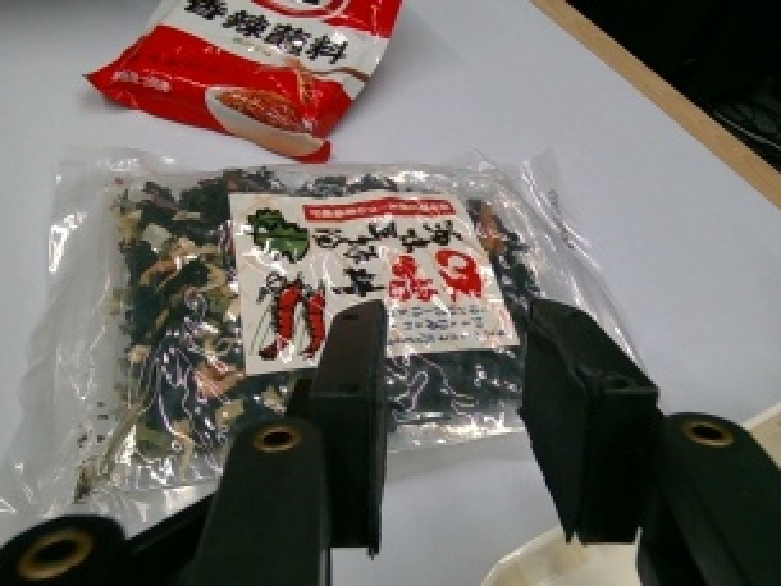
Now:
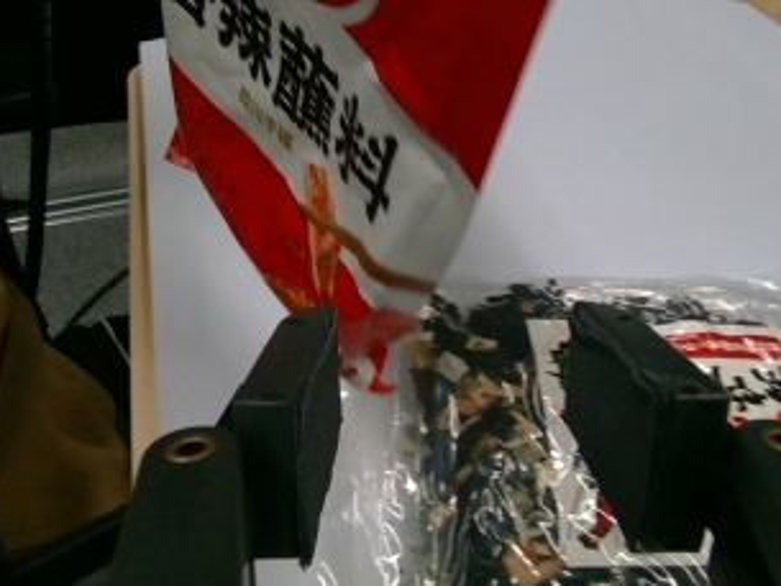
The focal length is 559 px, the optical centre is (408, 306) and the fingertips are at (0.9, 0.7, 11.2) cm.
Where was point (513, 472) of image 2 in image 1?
[204, 310]
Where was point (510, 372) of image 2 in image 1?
[211, 234]
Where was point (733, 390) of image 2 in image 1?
[405, 238]
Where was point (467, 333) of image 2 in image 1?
[175, 209]
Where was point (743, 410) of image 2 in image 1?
[412, 252]
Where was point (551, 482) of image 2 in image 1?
[239, 314]
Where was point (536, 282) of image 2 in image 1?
[247, 168]
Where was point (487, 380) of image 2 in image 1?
[188, 242]
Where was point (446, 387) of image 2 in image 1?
[149, 251]
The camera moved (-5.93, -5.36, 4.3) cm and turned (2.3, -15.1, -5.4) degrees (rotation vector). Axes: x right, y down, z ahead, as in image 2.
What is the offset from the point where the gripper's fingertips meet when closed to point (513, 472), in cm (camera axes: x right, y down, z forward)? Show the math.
Same point in image 1: (204, 310)
Lens distortion: small
Corrected for the turn = (204, 310) rotated by (-2.3, 15.1, 5.4) degrees = (359, 320)
Shift in x = 359 - 513 = -154 px
Pixels from centre = 359 - 408 = -49 px
Depth = (focal length * move right - pixels from centre * move ahead) / shift = (559 * (-5.93) - (-49) * 4.3) / (-154) = (-3314.87 - (-210.7)) / (-154) = -3104.17 / (-154) = 20.2 cm
Right of the camera = (x - centre x) * depth / focal length = (513 - 408) * 20.2 / 559 = 3.8 cm
Down from the camera = (y - centre y) * depth / focal length = (472 - 306) * 20.2 / 559 = 6.0 cm
Offset = (right, down, depth) - fingertips = (3.8, 6.0, 20.2) - (0.9, 0.7, 11.2) = (2.9, 5.3, 9.0) cm
If I closed now, would that point be between the fingertips? no
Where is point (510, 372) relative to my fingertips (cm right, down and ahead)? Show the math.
Same point in image 1: (211, 234)
Lens distortion: small
Corrected for the turn = (211, 234) rotated by (-2.3, 15.1, 5.4) degrees = (372, 250)
Shift in x = 372 - 510 = -138 px
Pixels from centre = 372 - 408 = -36 px
Depth = (focal length * move right - pixels from centre * move ahead) / shift = (559 * (-5.93) - (-36) * 4.3) / (-138) = (-3314.87 - (-154.8)) / (-138) = -3160.07 / (-138) = 22.9 cm
Right of the camera = (x - centre x) * depth / focal length = (510 - 408) * 22.9 / 559 = 4.2 cm
Down from the camera = (y - centre y) * depth / focal length = (372 - 306) * 22.9 / 559 = 2.7 cm
Offset = (right, down, depth) - fingertips = (4.2, 2.7, 22.9) - (0.9, 0.7, 11.2) = (3.3, 2.0, 11.7) cm
If I closed now, would that point be between the fingertips? no
